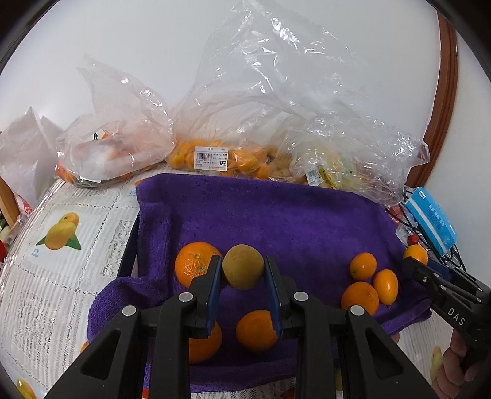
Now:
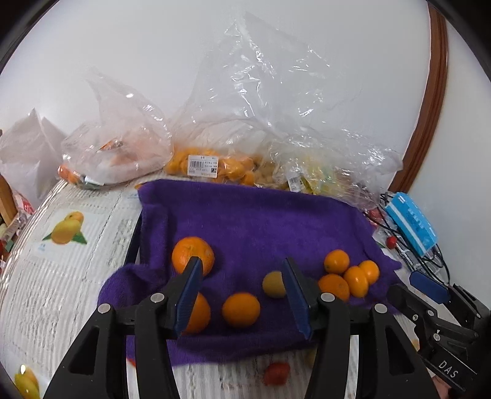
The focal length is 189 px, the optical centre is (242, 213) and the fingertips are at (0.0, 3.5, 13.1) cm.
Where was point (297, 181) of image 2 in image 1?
[315, 174]
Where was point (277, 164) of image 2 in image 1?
[295, 155]
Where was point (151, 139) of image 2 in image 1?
[152, 129]
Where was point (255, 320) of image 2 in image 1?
[275, 341]
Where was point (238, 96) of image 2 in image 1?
[252, 69]
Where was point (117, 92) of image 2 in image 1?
[111, 78]
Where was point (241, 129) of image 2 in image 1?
[254, 115]
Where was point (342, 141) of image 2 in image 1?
[367, 130]
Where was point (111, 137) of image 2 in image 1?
[106, 128]
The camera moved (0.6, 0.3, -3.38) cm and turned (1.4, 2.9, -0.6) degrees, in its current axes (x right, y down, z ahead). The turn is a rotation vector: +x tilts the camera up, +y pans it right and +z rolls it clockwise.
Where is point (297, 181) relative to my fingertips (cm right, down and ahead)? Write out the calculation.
Same point in image 1: (315, 174)
Lens distortion: small
Without the rotation = (315, 174) rotated by (-1.4, -2.9, 0.6) degrees = (304, 180)
Disparity in x = 304 − 297 = 7 px, too small to triangulate
Depth by eye ≈ 32.1 cm
Right of the camera ≈ 9.8 cm
Down from the camera ≈ -5.6 cm
From the fingertips = (right, down, depth) − fingertips = (9.8, -5.6, 32.1) − (0.0, 3.5, 13.1) = (9.8, -9.1, 19.0) cm
Would closing now pinch that exact spot? no
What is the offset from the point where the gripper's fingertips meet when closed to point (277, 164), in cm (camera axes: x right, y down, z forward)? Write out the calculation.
Same point in image 1: (295, 155)
Lens distortion: small
Without the rotation = (295, 155) rotated by (-1.4, -2.9, 0.6) degrees = (285, 161)
Disparity in x = 285 − 277 = 8 px, too small to triangulate
Depth by eye ≈ 29.9 cm
Right of the camera ≈ 5.9 cm
Down from the camera ≈ -8.0 cm
From the fingertips = (right, down, depth) − fingertips = (5.9, -8.0, 29.9) − (0.0, 3.5, 13.1) = (5.9, -11.5, 16.8) cm
Would closing now pinch that exact spot? no
